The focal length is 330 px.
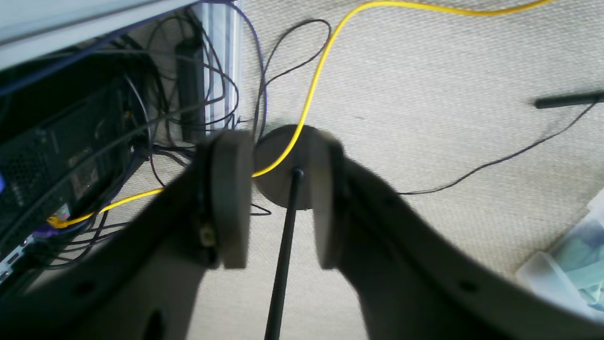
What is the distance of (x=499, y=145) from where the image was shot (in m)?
0.692

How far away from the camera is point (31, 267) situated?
42.4 cm

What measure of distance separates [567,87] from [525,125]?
3.50 inches

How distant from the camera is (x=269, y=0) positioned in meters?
0.567

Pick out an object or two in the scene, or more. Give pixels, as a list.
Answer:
- yellow cable (327,45)

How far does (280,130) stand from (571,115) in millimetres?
558

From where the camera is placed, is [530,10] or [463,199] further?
[463,199]

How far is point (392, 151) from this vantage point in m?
0.717

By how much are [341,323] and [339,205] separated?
3.706ft

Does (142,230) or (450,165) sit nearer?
(142,230)

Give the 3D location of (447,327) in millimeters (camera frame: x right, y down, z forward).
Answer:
(24, 26, 55)

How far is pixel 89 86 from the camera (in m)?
0.536

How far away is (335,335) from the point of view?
3.723 ft

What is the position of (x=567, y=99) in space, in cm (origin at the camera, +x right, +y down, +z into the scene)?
(48.5, -12.9, 62.8)

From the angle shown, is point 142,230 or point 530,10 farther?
point 530,10

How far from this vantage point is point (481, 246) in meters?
0.853

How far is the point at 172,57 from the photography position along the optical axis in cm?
63.2

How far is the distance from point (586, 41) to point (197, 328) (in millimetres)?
1347
